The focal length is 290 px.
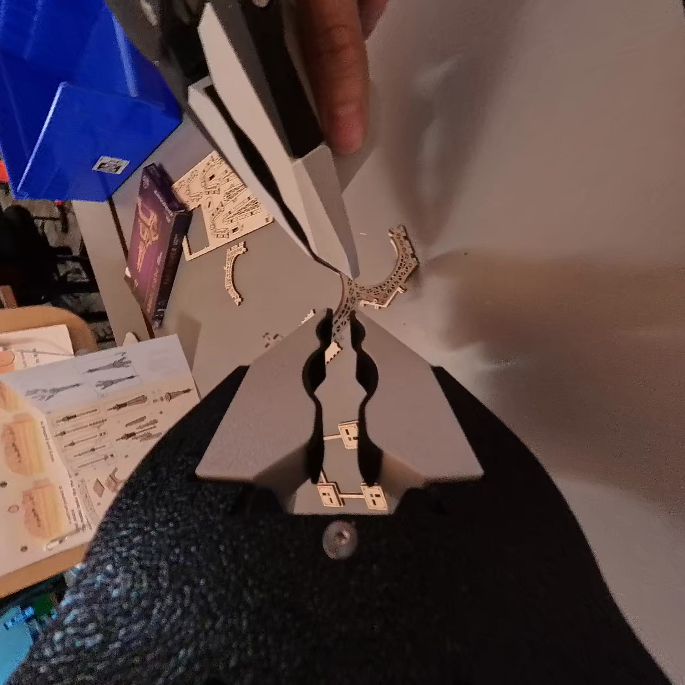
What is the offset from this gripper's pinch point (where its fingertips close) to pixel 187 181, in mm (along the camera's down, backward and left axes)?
(-171, -179, 179)

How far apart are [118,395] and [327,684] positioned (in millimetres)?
451

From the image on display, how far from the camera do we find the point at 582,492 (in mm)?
174

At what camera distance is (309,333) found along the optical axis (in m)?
0.114

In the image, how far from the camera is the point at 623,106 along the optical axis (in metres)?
0.135

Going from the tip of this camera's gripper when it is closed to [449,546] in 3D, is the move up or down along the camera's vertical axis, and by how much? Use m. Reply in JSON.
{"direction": "down", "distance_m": 0.049}

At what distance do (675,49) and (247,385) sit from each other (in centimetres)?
22.4

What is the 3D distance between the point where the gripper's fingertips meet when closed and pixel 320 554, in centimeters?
11.6

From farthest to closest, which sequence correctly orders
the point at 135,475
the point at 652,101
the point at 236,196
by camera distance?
the point at 236,196 → the point at 652,101 → the point at 135,475

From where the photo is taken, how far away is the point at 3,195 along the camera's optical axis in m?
3.206

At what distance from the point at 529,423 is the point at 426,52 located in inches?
9.41

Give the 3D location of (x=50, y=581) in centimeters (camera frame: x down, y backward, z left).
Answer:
(227.1, -272.8, 277.5)

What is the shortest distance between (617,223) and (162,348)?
431mm

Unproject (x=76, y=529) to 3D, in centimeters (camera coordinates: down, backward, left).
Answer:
(24.6, -37.8, 34.9)

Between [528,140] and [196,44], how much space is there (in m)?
0.163

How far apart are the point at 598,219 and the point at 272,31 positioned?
0.166 meters

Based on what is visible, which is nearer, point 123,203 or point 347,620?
point 347,620

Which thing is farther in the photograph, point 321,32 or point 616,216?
point 616,216

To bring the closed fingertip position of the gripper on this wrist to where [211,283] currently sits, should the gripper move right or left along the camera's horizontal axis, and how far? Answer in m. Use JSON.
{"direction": "left", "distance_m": 0.158}

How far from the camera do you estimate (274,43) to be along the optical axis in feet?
0.254

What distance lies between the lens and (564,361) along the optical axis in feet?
0.546

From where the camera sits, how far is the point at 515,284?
0.567 ft

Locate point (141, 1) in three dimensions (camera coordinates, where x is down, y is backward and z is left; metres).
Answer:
(-0.108, -0.091, 0.064)

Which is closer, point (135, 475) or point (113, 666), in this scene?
point (113, 666)

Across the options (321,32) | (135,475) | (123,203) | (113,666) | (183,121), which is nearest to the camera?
(113,666)

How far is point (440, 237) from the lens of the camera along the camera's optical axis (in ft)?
0.630

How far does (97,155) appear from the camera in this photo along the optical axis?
13.61 inches
